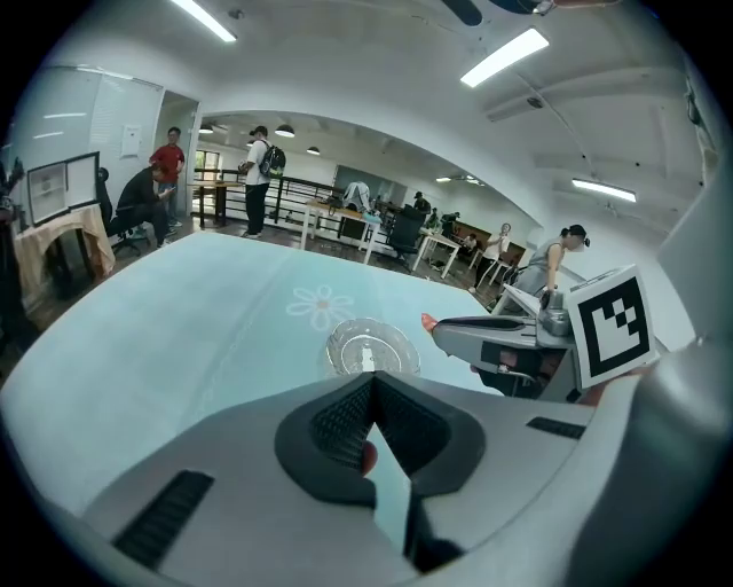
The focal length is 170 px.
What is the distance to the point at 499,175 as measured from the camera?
2.41 metres

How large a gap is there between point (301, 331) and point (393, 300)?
265 millimetres

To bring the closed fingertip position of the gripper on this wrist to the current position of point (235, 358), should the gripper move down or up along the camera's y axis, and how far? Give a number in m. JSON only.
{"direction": "down", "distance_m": 0.044}

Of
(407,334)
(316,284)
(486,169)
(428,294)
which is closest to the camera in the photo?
(407,334)

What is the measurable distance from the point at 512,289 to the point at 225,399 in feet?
5.66

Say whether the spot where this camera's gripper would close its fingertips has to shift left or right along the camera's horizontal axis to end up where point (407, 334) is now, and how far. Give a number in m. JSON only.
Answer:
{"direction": "right", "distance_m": 0.078}

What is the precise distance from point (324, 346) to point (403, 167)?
16.980 ft

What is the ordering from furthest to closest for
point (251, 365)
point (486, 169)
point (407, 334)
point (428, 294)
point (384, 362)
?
point (486, 169) → point (428, 294) → point (407, 334) → point (384, 362) → point (251, 365)

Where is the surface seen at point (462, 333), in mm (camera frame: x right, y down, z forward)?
(88, 39, 147)

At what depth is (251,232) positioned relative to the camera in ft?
7.18

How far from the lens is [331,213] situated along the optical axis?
1.86 metres

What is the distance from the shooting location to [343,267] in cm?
55.6

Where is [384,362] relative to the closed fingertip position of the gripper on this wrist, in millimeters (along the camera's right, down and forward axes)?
(20, 68, 170)

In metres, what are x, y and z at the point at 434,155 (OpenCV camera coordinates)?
(1.086, -2.215, 2.288)

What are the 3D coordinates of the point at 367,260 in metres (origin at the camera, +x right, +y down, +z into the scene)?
(-0.010, -0.402, 2.250)

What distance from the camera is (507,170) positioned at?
2347mm

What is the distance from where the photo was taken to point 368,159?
156.71 inches

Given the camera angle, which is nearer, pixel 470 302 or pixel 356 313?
pixel 356 313

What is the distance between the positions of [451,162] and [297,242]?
2.85 meters

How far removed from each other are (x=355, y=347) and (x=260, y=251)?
0.44 m

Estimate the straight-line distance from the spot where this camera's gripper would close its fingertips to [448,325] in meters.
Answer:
0.10

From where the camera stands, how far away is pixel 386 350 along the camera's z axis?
0.30m

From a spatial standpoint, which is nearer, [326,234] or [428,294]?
[428,294]

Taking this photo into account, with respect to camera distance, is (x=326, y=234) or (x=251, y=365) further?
(x=326, y=234)

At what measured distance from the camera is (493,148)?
2153 millimetres

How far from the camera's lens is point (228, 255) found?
0.42m

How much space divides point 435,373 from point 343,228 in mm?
2925
